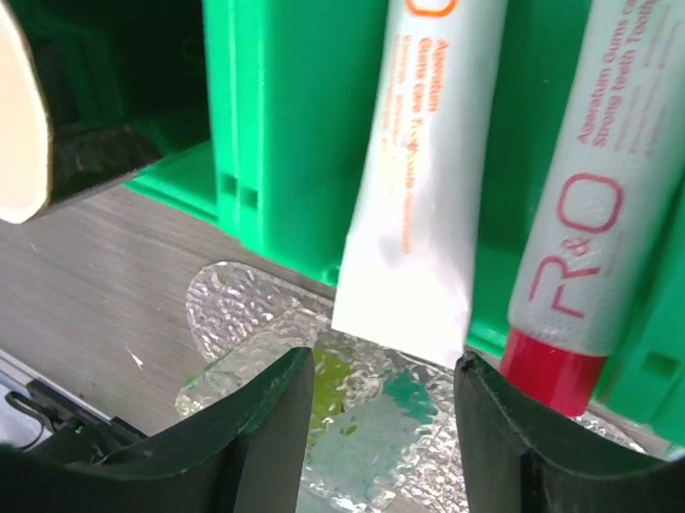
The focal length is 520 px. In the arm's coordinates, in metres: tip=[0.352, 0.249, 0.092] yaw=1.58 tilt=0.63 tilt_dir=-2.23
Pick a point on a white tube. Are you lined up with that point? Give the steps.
White tube: pixel (402, 307)
Spot straight below the gripper: (426, 312)
Gap right in the image ≈ -0.009 m
Gap up in the image ≈ 0.000 m
Image right, in the arm's axes = (cos(yaw), sin(yaw)) = (cos(1.58), sin(1.58)) = (-0.009, 1.000)
Image up, in the arm's axes = (-sin(yaw), cos(yaw)) = (-1.000, -0.009)
Move = gap right × image right + gap up × image up = -0.009 × (-0.009, 1.000) + 0.000 × (-1.000, -0.009) = (0.000, -0.009) m
Target = tip + move = (0.352, 0.249) + (0.000, -0.009) = (0.352, 0.240) m
Length of the move = √(0.000² + (-0.009)²) = 0.009 m
Lined up (within 0.02 m)? 0.009 < 0.02, so yes
